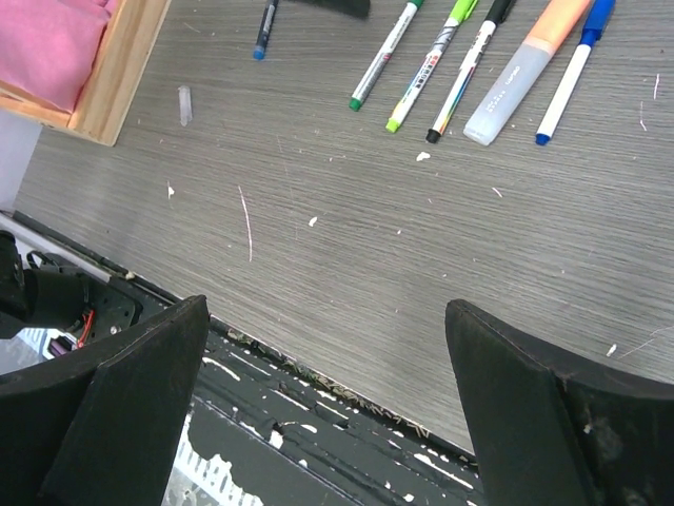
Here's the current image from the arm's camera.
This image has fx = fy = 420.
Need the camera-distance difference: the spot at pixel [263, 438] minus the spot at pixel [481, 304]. ~0.057 m
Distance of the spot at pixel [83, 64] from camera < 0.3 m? no
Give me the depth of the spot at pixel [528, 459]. ~0.088 m
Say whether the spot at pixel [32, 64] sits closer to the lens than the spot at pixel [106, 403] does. no
